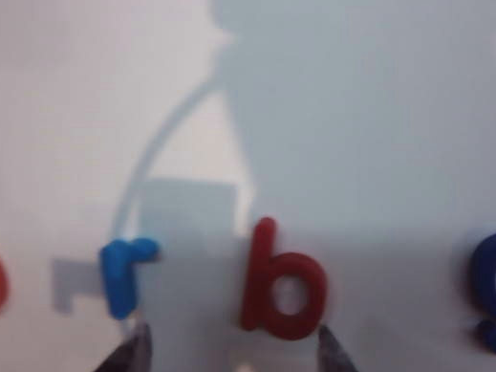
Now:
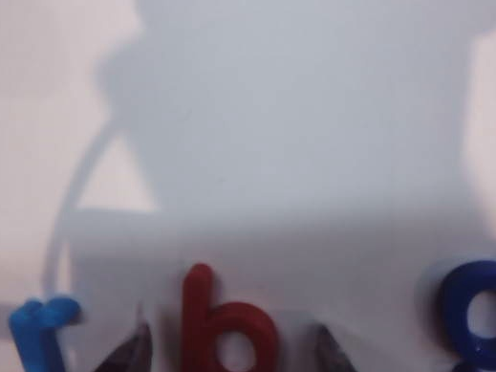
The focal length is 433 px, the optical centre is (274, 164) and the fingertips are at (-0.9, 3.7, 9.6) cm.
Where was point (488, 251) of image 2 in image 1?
out of view
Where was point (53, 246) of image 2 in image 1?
[136, 192]
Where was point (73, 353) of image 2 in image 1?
[147, 287]
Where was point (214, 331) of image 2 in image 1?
[273, 276]
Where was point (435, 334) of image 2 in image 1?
[465, 293]
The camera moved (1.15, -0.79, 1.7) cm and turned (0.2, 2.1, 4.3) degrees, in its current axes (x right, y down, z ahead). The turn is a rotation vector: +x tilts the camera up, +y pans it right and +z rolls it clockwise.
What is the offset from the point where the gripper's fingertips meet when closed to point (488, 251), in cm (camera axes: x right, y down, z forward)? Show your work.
In image 1: out of view, so can't triangulate
Depth ≈ 9.2 cm
Right of the camera = (x - centre x) · depth / focal length = (488 - 274) · 9.2 / 433 = 4.5 cm
Down from the camera = (y - centre y) · depth / focal length = (251 - 164) · 9.2 / 433 = 1.8 cm
Offset = (right, down, depth) - fingertips = (4.5, 1.8, 9.2) - (-0.9, 3.7, 9.6) = (5.4, -1.9, -0.4) cm
Between the fingers? no
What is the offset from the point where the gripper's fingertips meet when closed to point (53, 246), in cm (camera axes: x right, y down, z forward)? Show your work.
In image 1: (136, 192)
Lens distortion: small
Without the rotation = (136, 192) rotated by (-0.2, -2.1, -4.3) degrees = (121, 205)
Shift in x = 121 - 53 = 68 px
Pixels from centre = 121 - 274 = -153 px
Depth = (focal length · move right - pixels from centre · move ahead) / shift = (433 · 1.15 - (-153) · 1.7) / 68 = (497.95 - (-260.1)) / 68 = 758.05 / 68 = 11.1 cm
Right of the camera = (x - centre x) · depth / focal length = (53 - 274) · 11.1 / 433 = -5.7 cm
Down from the camera = (y - centre y) · depth / focal length = (246 - 164) · 11.1 / 433 = 2.1 cm
Offset = (right, down, depth) - fingertips = (-5.7, 2.1, 11.1) - (-0.9, 3.7, 9.6) = (-4.8, -1.6, 1.5) cm
Between the fingers? no
